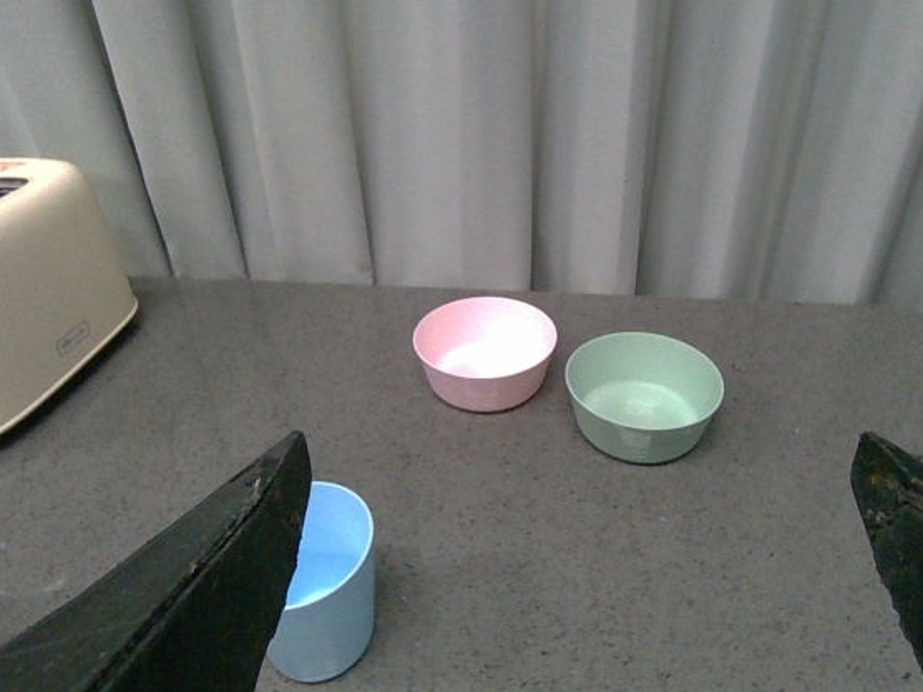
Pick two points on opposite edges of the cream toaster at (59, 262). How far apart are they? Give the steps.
Real size ≈ 19.2 cm
Edges: (59, 161), (59, 387)
Size in pixels = 387 − 161 = 226 px
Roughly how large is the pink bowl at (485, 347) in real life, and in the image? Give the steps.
Real size ≈ 11.3 cm
Edges: (417, 354), (550, 354)
Size in pixels = 550 − 417 = 133 px
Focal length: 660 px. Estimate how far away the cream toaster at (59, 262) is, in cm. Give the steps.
Depth = focal length × real size / size in pixels = 660 × 19.2 / 226 = 56.1 cm
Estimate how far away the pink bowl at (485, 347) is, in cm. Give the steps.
Depth = focal length × real size / size in pixels = 660 × 11.3 / 133 = 56.1 cm
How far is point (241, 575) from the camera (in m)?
0.079
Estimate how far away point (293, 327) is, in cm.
64.8
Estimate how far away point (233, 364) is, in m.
0.598
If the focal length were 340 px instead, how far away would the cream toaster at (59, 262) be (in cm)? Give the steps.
Depth = focal length × real size / size in pixels = 340 × 19.2 / 226 = 28.9 cm
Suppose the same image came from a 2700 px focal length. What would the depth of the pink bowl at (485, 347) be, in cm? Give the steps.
Depth = focal length × real size / size in pixels = 2700 × 11.3 / 133 = 229.4 cm
